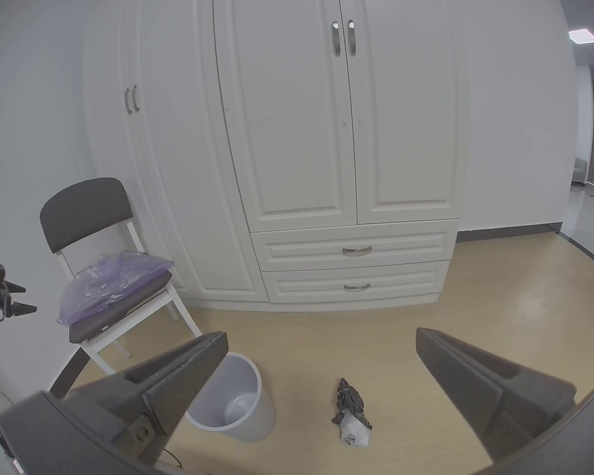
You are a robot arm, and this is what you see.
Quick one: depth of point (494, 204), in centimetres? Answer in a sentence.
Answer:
Looking through the camera, point (494, 204) is about 104.2 cm away.
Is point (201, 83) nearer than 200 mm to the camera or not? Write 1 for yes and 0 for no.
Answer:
0
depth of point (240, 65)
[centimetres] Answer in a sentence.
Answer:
Seen from the camera, point (240, 65) lies at a depth of 49.9 cm.
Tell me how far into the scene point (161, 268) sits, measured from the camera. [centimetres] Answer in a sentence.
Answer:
Looking through the camera, point (161, 268) is about 59.2 cm away.
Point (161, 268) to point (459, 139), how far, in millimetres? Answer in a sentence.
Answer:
The Euclidean distance from point (161, 268) to point (459, 139) measures 1051 mm.
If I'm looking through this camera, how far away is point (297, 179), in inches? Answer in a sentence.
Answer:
The z-distance from the camera to point (297, 179) is 25.5 in.
